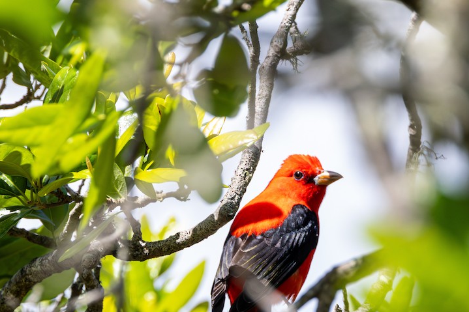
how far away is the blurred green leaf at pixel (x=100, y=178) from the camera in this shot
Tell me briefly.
62.2 cm or so.
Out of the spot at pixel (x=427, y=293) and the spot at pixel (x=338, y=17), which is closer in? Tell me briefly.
The spot at pixel (x=427, y=293) sits closer.
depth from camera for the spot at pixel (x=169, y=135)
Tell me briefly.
About 69.5 cm.
